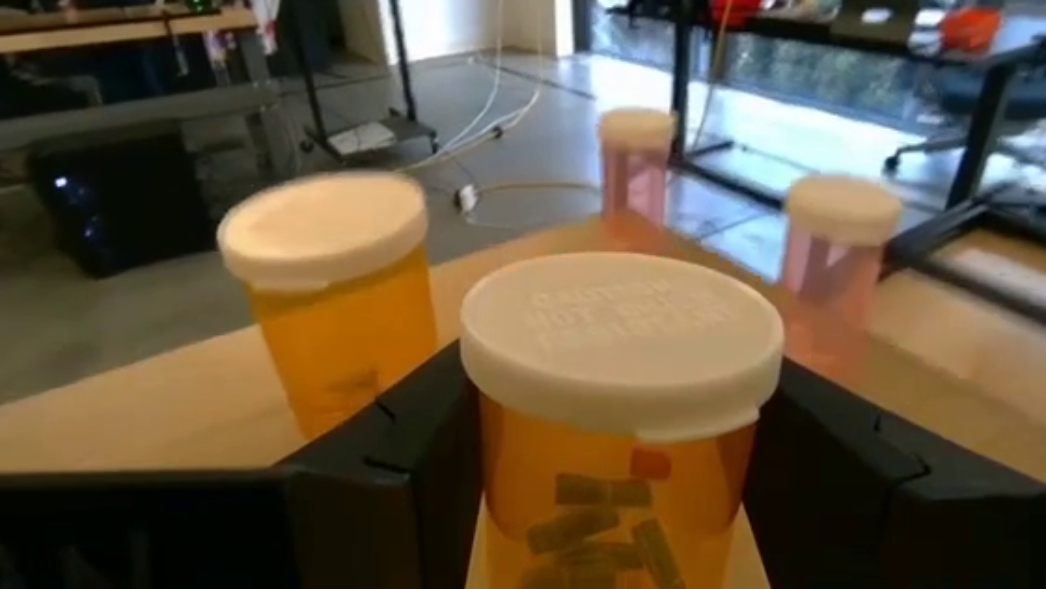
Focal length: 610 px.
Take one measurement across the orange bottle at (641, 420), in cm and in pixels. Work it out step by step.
Physical span ≈ 3.8 cm
Opposite edges: (481, 420), (757, 420)
Span in pixels = 757 - 481 = 276 px
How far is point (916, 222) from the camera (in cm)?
55.3
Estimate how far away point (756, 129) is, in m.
2.781
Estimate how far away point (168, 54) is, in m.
1.893
